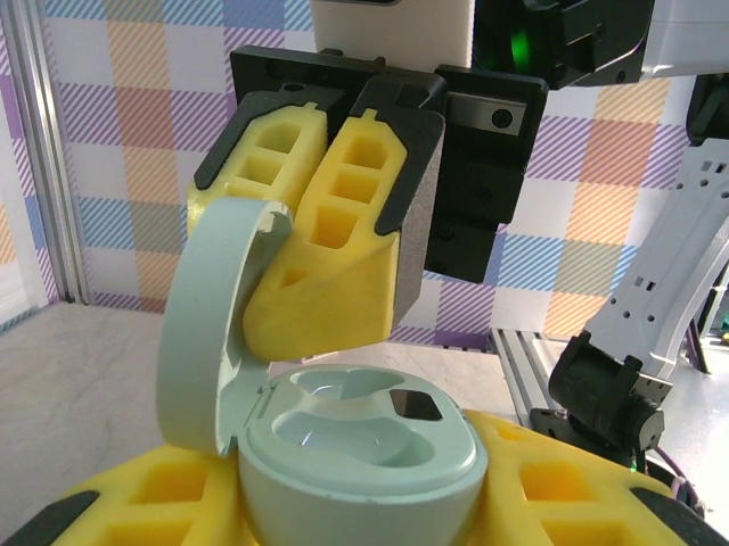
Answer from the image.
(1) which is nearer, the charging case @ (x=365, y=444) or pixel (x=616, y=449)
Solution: charging case @ (x=365, y=444)
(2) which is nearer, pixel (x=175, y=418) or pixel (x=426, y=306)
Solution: pixel (x=175, y=418)
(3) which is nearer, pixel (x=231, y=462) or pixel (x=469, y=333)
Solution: pixel (x=231, y=462)
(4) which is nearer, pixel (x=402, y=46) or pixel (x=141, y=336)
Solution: pixel (x=402, y=46)
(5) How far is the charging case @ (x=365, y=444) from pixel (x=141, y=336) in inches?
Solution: 26.2
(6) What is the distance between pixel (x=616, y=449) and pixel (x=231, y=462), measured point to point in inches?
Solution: 16.4
